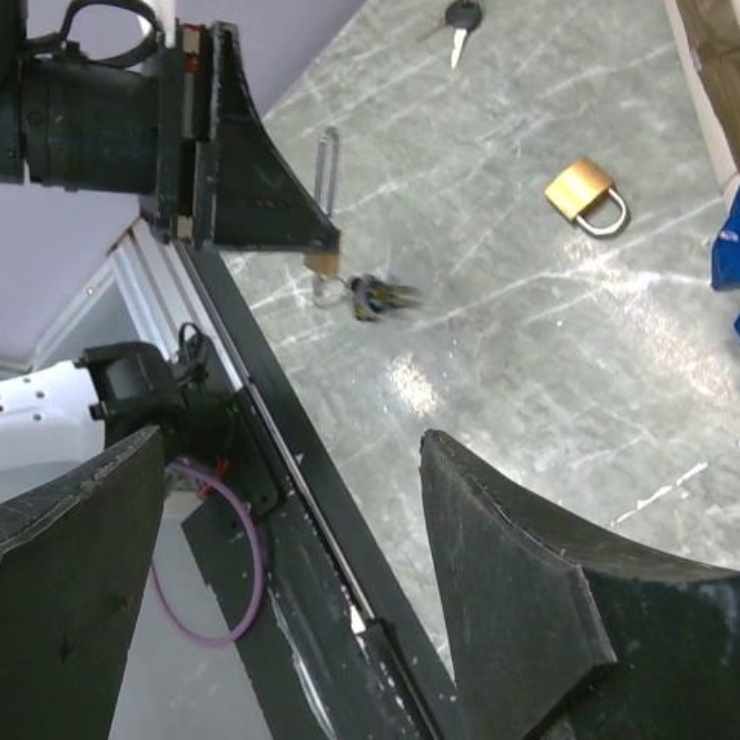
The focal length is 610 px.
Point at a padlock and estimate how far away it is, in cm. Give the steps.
Pixel: (585, 184)
Edge pixels: (562, 172), (619, 229)
Size in the image = sqrt((619 - 562)**2 + (229 - 172)**2) = 81 px
Physical size ~ 5.7 cm
Depth = focal length * physical size / size in the image = 610 * 5.7 / 81 = 42.9 cm
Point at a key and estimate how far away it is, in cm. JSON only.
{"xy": [464, 26], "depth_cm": 51.1}
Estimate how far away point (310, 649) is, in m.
0.473
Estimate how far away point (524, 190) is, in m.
0.455
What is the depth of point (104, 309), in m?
0.721
